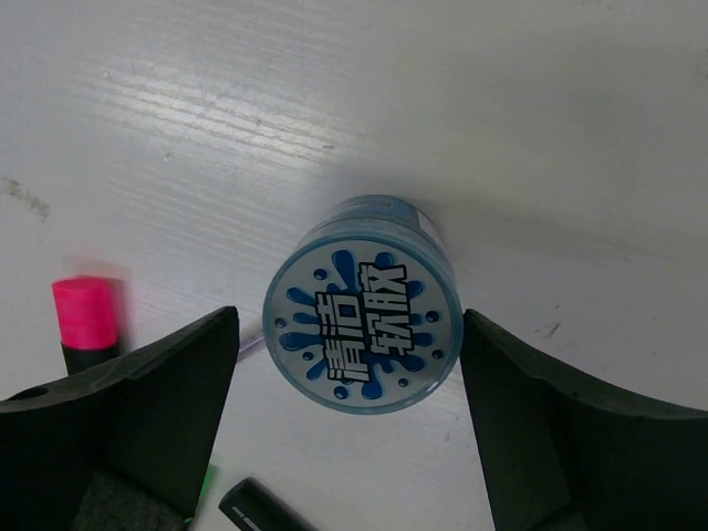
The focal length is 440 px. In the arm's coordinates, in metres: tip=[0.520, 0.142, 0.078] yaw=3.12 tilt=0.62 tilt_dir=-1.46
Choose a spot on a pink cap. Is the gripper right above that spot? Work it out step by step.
Pink cap: pixel (86, 315)
Spot straight below the gripper: (346, 318)
Error right in the picture ≈ -0.134 m
Error up in the picture ≈ -0.023 m
Picture right, in the arm's axes = (cos(yaw), sin(yaw)) = (cos(3.12), sin(3.12)) = (-1.000, 0.022)
Picture up, in the arm's axes = (-sin(yaw), cos(yaw)) = (-0.022, -1.000)
Move = error right × picture right + error up × picture up = -0.134 × (-1.000, 0.022) + (-0.023) × (-0.022, -1.000) = (0.135, 0.020) m
New position = tip + move = (0.520, 0.142) + (0.135, 0.020) = (0.655, 0.162) m
Distance to move = √(0.135² + 0.020²) = 0.136 m
Lined up (within 0.02 m)? 0.136 ≥ 0.02, so no
